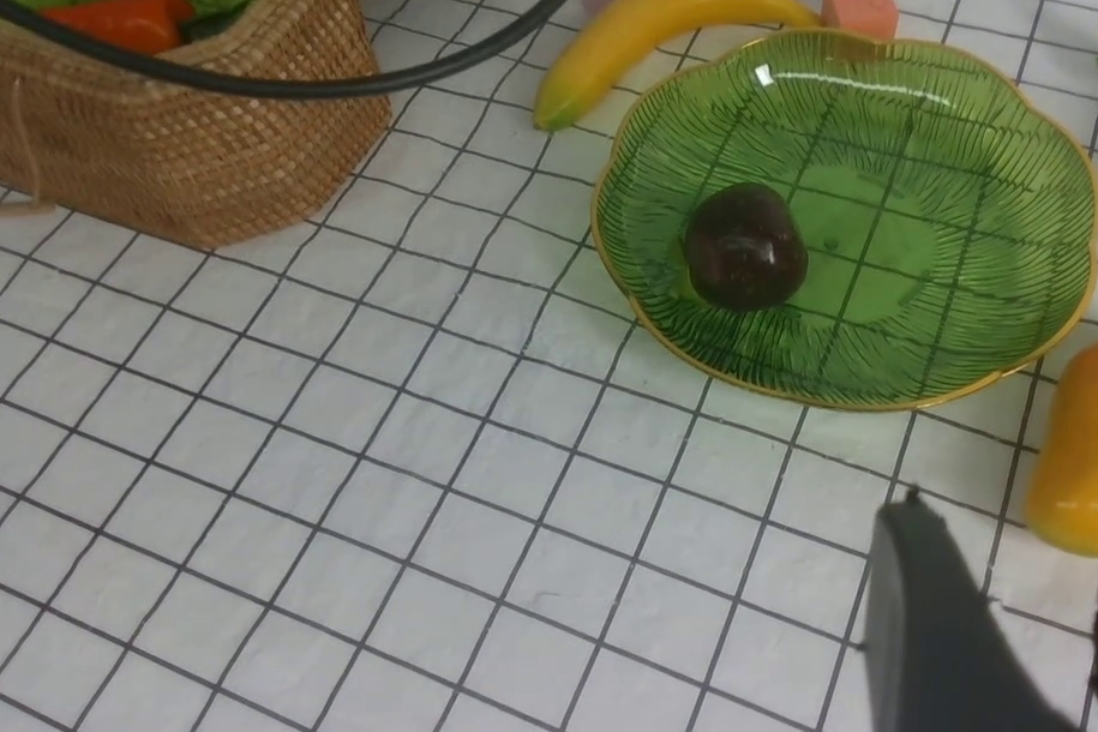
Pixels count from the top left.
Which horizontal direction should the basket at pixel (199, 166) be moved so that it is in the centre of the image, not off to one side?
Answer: right
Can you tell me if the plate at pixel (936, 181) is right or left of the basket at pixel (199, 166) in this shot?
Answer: right
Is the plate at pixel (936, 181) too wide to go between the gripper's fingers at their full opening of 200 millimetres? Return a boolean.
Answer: true
